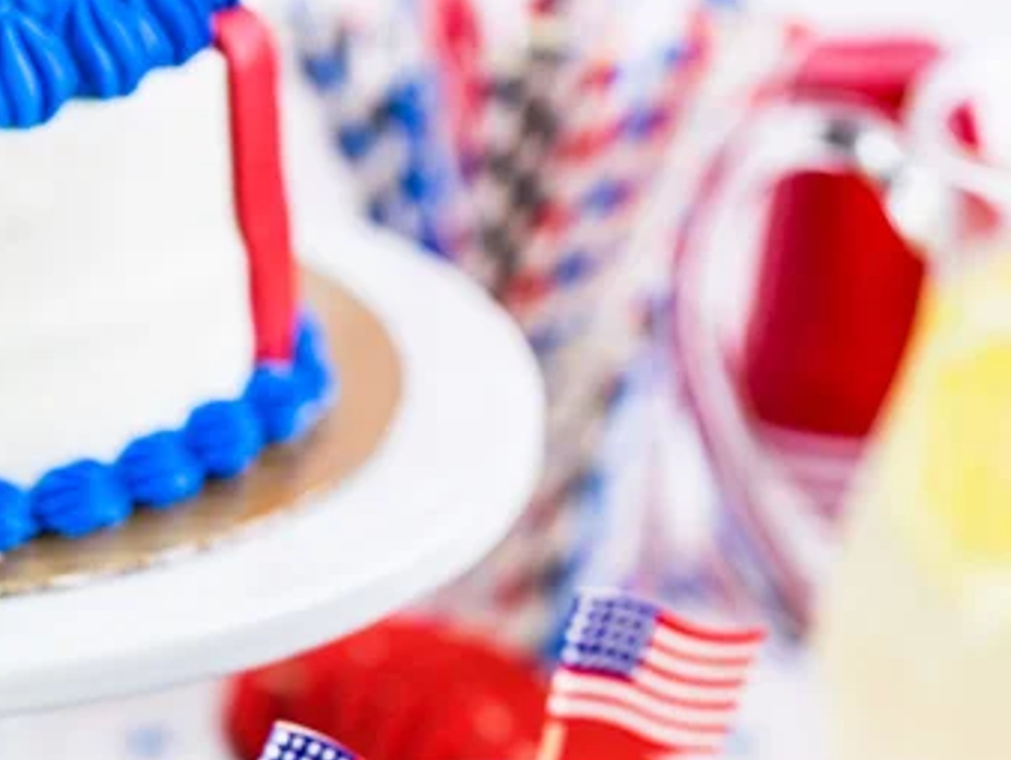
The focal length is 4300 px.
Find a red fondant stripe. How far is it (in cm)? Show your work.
Pixel: (261, 178)
Endpoints: (240, 7), (279, 360)
Span in pixels = √((279 - 240)² + (360 - 7)²) = 355 px
True span ≈ 6.8 cm
Depth = focal length × true span / span in pixels = 4300 × 6.8 / 355 = 82.4 cm
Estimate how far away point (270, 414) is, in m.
0.833
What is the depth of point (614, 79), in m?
0.961
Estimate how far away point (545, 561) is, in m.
1.011
